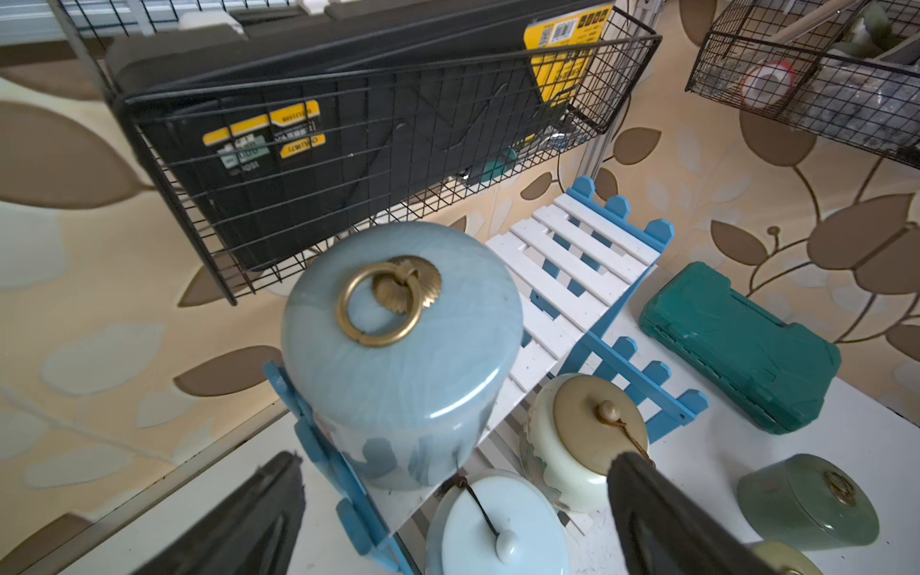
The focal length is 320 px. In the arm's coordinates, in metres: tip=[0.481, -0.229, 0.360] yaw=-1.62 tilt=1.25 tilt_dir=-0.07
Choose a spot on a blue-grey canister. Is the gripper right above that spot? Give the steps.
Blue-grey canister: pixel (398, 358)
Spot straight below the gripper: (442, 561)
Offset right in the picture: about -0.018 m
Offset up in the picture: about 0.018 m
Picture right, in the arm's axes = (cos(yaw), sin(yaw)) = (cos(-1.62), sin(-1.62)) = (-0.049, -0.999)
Picture up, in the arm's axes = (-sin(yaw), cos(yaw)) = (0.999, -0.049)
Move = offset right * picture right + offset up * picture up = -0.018 * (-0.049, -0.999) + 0.018 * (0.999, -0.049) = (0.019, 0.017) m
New position = tip + move = (0.481, -0.229) + (0.019, 0.017) = (0.500, -0.212) m
Distance to move = sqrt(0.019^2 + 0.017^2) = 0.025 m
Lined up (within 0.02 m)? 0.025 >= 0.02, so no
